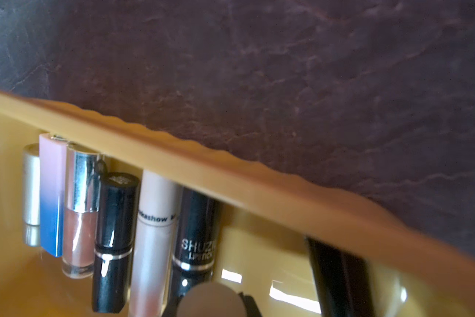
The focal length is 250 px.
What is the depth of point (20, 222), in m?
0.171
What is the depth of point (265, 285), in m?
0.119
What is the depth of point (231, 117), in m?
0.115
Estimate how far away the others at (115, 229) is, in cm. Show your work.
True span ~ 7.7 cm
Opposite edges: (108, 313), (121, 172)
Span in pixels = sqrt((121 - 108)**2 + (313 - 172)**2) = 142 px
Depth = focal length * true span / span in pixels = 250 * 7.7 / 142 = 13.6 cm
